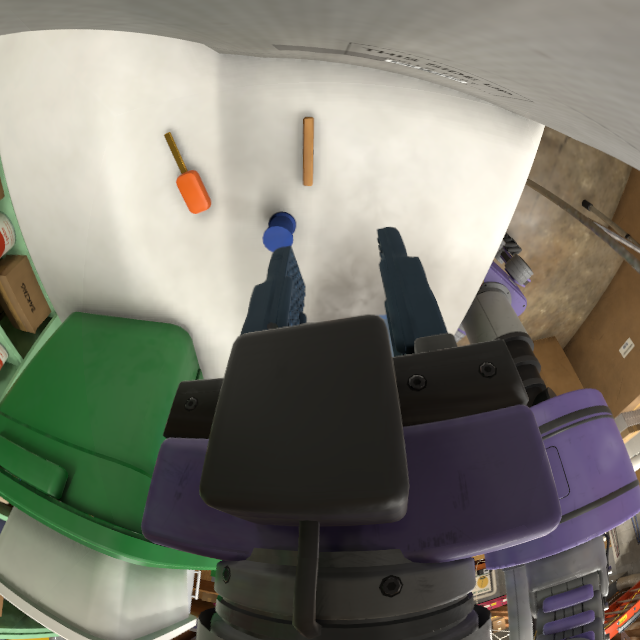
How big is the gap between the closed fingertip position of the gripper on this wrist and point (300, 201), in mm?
187

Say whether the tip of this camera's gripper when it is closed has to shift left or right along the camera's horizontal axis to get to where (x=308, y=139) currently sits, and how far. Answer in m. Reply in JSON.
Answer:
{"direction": "left", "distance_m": 0.021}

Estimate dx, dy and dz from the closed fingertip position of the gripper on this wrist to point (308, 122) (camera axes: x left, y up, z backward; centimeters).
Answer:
(2.1, 15.3, -8.7)

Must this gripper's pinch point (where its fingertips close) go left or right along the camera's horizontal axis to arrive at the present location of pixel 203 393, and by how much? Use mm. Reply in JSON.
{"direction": "left", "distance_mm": 43}

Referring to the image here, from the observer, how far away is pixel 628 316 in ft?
3.345

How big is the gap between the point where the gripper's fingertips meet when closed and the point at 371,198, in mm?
187

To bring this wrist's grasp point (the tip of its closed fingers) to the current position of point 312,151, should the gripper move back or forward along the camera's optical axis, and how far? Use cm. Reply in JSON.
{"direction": "forward", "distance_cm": 10.8}

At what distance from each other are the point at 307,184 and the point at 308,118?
6.9 centimetres

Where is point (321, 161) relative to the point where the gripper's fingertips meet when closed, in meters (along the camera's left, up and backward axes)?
(0.008, 0.130, -0.125)

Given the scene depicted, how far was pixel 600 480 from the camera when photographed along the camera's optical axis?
0.273 meters

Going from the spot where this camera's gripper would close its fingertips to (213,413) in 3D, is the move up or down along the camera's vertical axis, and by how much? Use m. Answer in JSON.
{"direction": "down", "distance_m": 0.057}

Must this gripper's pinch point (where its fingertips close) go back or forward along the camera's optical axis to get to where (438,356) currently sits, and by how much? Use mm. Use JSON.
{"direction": "back", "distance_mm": 84}

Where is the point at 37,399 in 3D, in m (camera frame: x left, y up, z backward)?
(0.386, -0.109, -0.275)

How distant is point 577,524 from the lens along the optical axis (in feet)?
0.828

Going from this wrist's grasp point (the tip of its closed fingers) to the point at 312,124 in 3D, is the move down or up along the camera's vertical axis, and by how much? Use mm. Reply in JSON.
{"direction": "up", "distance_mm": 152}

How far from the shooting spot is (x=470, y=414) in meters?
0.058

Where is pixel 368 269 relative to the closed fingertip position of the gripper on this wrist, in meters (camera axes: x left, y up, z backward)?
(-0.050, 0.031, -0.215)

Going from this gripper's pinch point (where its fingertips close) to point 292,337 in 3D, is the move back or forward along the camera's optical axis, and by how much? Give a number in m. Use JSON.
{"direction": "back", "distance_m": 0.098}
